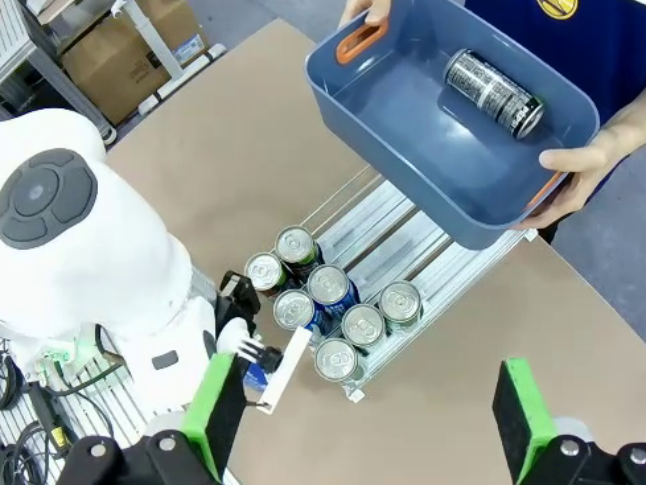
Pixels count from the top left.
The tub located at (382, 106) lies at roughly 57.2 cm from the camera.
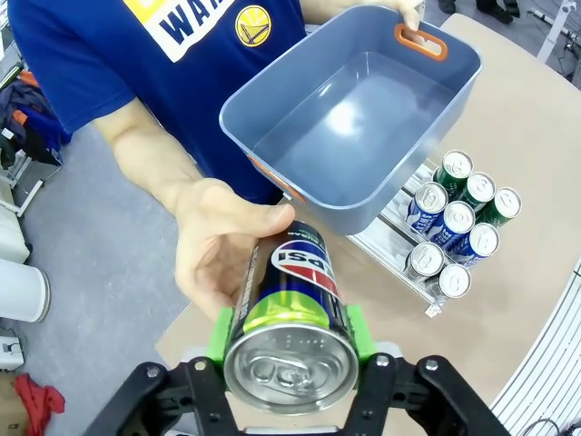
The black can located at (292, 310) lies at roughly 10.8 cm from the camera.
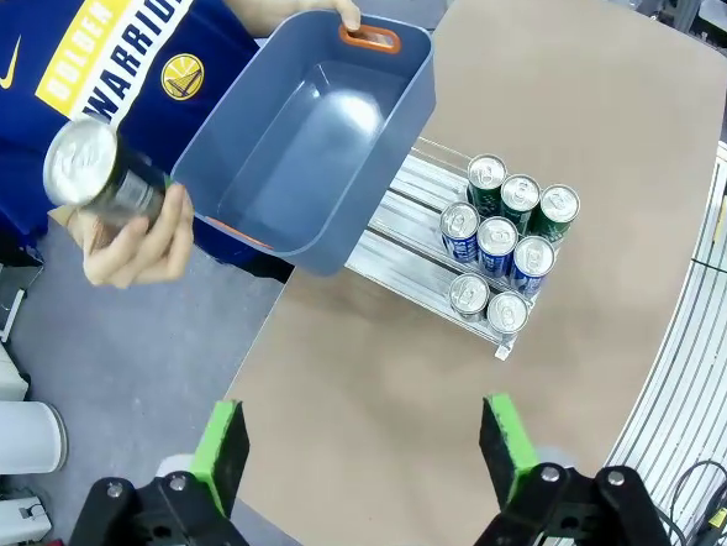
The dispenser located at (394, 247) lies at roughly 71.3 cm from the camera.
